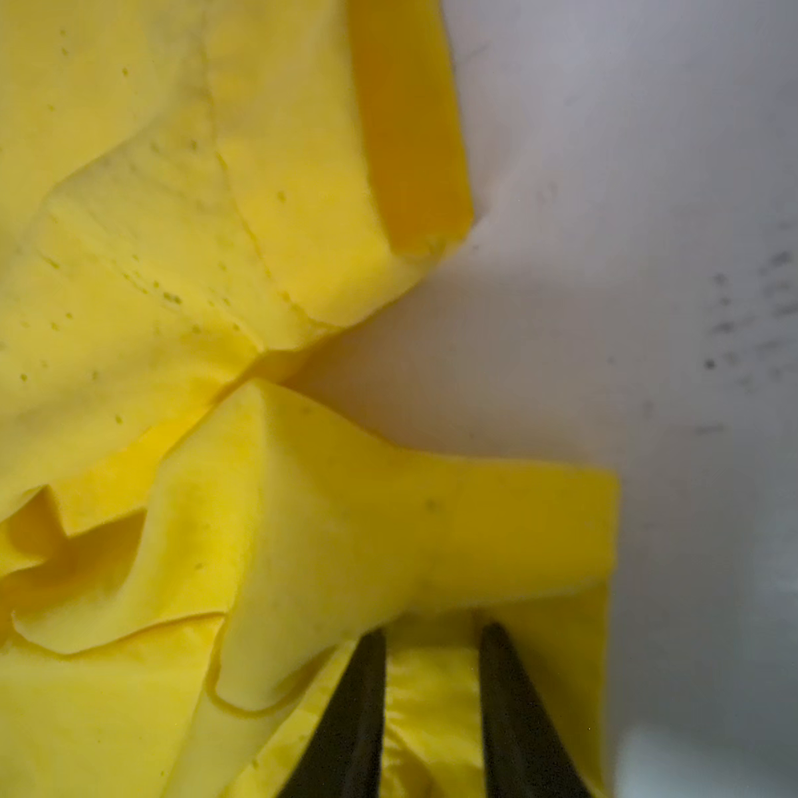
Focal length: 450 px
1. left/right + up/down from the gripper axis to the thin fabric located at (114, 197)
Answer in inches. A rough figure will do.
2 inches left and 3 inches up
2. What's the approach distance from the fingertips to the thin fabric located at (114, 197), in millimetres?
21 millimetres
